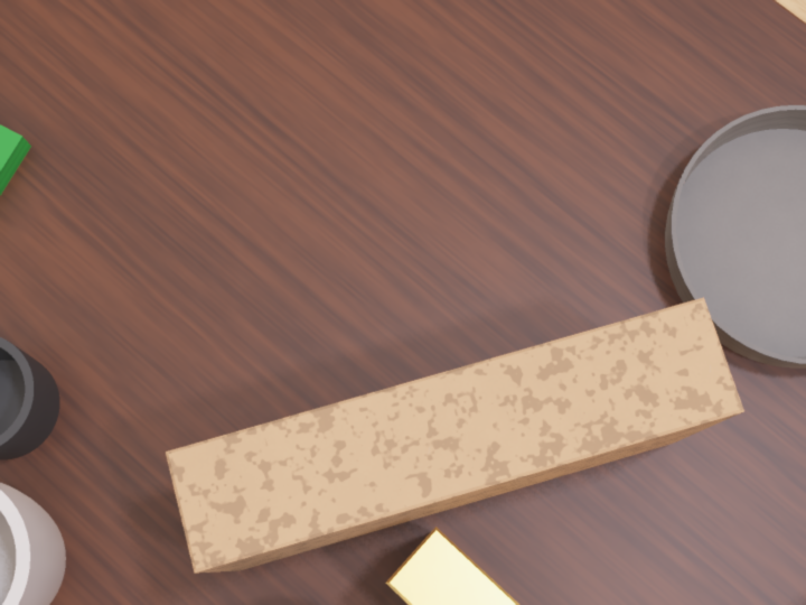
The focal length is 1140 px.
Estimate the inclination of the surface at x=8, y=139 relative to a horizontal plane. 0 degrees
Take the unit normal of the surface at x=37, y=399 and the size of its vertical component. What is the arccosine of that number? 90 degrees
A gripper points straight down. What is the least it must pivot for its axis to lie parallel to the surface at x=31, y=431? 2 degrees
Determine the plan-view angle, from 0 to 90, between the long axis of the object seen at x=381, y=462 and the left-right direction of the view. 16 degrees
